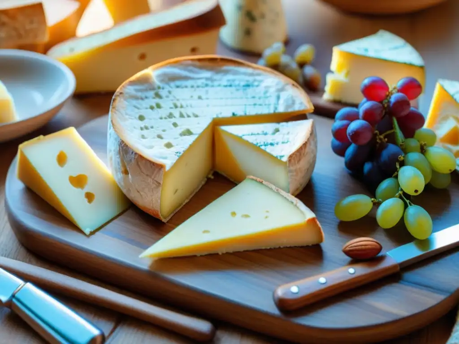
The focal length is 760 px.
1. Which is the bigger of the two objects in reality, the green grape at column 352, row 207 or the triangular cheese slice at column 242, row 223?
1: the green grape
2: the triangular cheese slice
2
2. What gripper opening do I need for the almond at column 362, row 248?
1.3 centimetres
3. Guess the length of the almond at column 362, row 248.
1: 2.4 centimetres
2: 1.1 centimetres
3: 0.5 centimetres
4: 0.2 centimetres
1
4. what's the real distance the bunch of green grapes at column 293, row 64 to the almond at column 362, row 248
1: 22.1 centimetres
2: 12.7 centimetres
1
